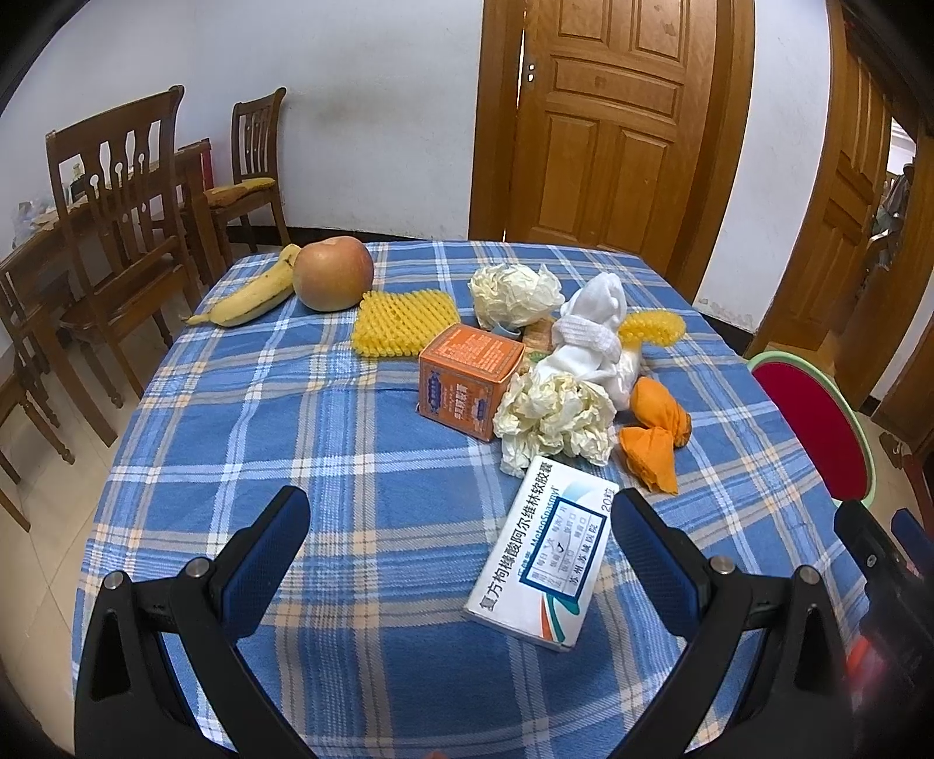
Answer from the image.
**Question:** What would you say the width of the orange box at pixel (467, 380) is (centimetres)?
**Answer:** My estimate is 4.9 centimetres.

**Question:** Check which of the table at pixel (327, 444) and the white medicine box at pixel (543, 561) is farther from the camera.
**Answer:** The table, I'd say.

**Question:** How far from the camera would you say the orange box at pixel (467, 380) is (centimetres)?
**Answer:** The camera is 18.4 centimetres from the orange box at pixel (467, 380).

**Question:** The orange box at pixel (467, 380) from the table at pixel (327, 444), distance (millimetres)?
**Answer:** 91 millimetres

